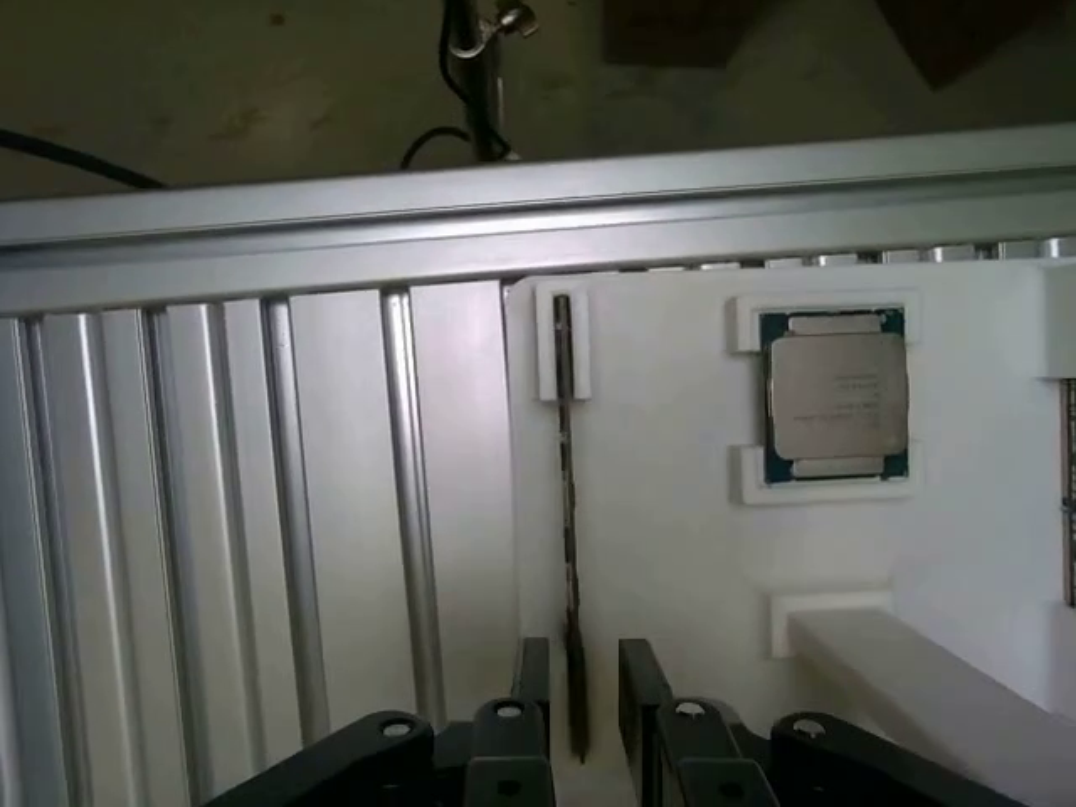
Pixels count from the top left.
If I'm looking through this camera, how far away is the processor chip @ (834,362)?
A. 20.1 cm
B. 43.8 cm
A. 20.1 cm
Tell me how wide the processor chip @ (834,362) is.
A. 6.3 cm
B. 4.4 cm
B. 4.4 cm
